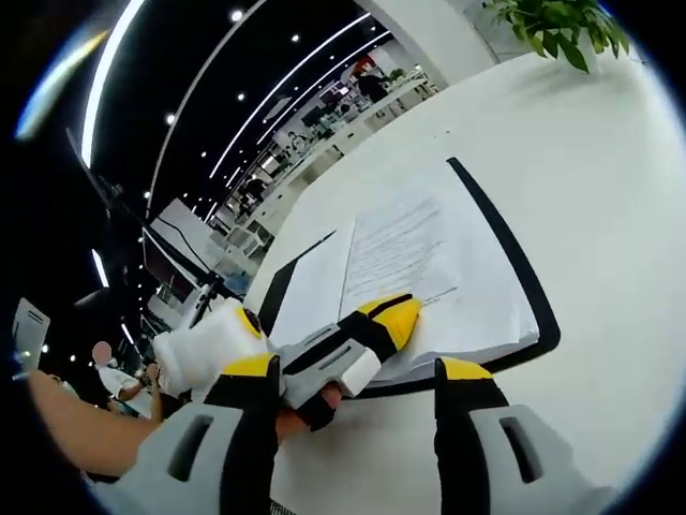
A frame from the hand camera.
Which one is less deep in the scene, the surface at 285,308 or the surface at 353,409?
The surface at 353,409
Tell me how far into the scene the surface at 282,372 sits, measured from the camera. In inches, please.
5.8in
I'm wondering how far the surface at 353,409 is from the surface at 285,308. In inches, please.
10.1in
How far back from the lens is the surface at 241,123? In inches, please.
164.6in
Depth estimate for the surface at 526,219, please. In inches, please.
6.3in
